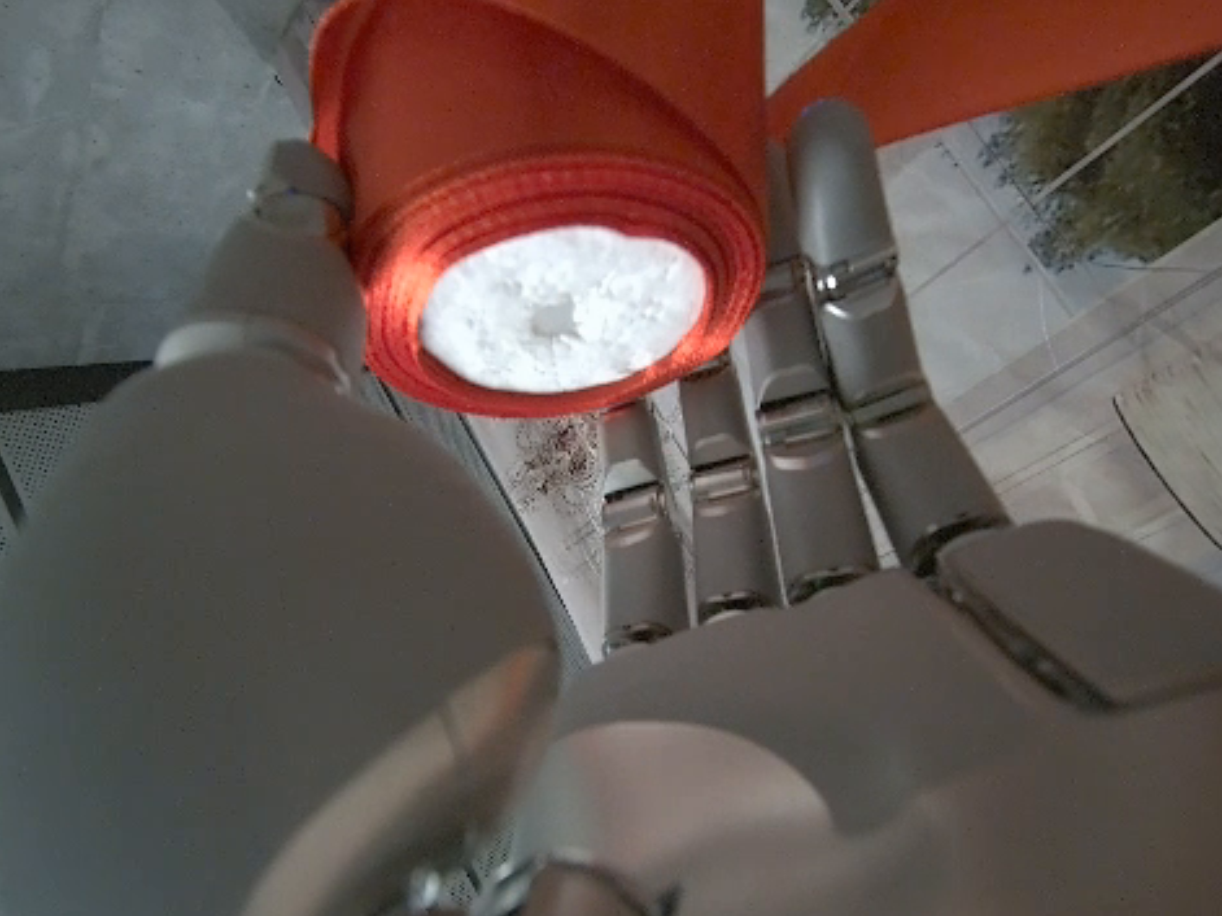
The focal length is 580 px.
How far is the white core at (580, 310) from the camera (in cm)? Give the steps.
True size: about 4.7 cm
Edges: (424, 310), (699, 310)
Size in the image = 699 - 424 = 275 px
Depth = focal length * true size / size in the image = 580 * 4.7 / 275 = 9.9 cm
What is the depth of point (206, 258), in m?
1.076
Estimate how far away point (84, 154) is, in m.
0.814
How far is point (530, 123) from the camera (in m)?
0.077
